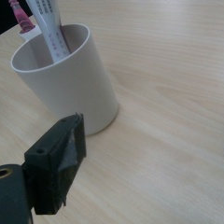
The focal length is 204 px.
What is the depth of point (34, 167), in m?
0.066
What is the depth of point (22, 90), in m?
0.328
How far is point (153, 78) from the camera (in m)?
0.268
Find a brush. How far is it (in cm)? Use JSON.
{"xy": [20, 11], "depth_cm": 21.6}
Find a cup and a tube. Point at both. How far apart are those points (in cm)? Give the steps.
Cup: at (68, 80), depth ≈ 17.2 cm
Tube: at (50, 27), depth ≈ 17.3 cm
Offset across the image ≈ 4.9 cm
Depth offset = 17.3 − 17.2 = 0.1 cm
Total distance = √(offset across the image² + depth offset²) = √(4.9² + 0.1²) = 4.9 cm
